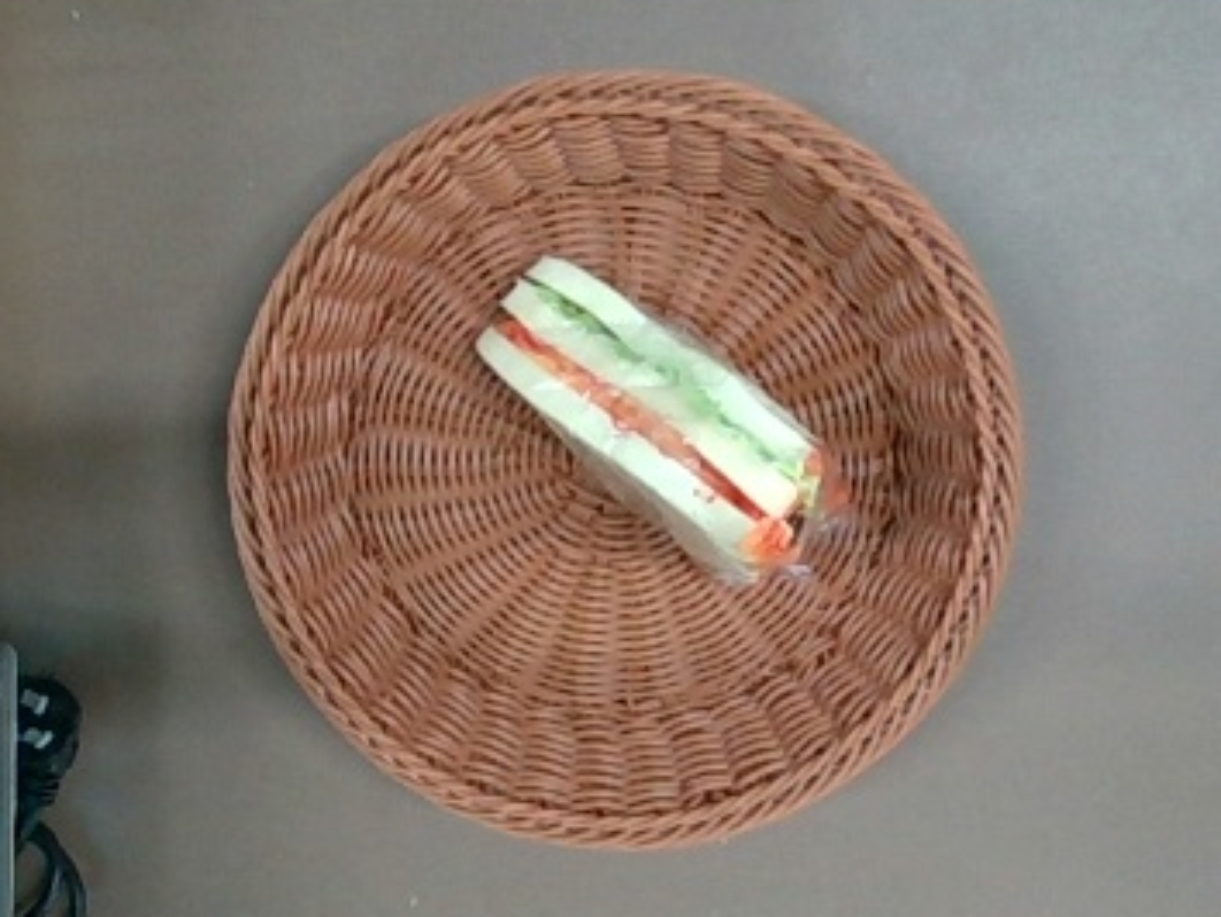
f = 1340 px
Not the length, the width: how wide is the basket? 29 cm
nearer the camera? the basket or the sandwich the sandwich
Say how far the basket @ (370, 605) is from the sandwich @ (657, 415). 16 cm
